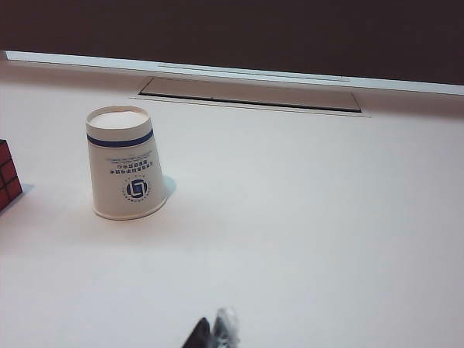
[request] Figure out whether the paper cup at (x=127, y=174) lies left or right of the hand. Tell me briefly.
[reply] Left, no doubt.
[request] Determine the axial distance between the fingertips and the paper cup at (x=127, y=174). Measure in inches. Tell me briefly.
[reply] Looks like 8.0 in.
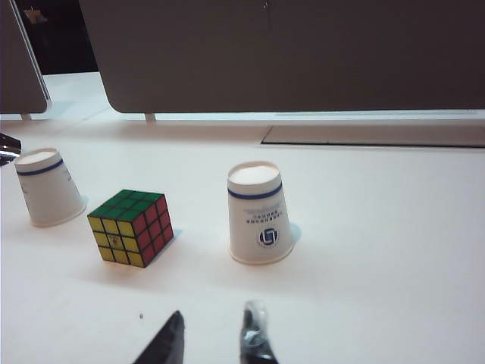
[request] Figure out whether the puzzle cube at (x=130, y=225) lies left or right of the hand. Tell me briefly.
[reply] Left, no doubt.
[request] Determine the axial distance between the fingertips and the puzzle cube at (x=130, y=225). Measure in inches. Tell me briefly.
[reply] Looks like 7.9 in.
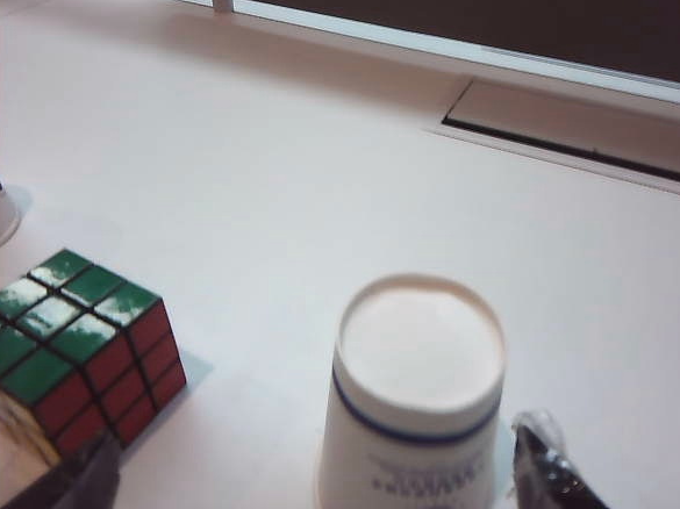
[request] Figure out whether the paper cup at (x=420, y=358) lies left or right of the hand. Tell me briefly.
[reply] Right, no doubt.
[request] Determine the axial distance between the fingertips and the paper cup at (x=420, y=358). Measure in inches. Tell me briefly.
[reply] Looks like 2.1 in.
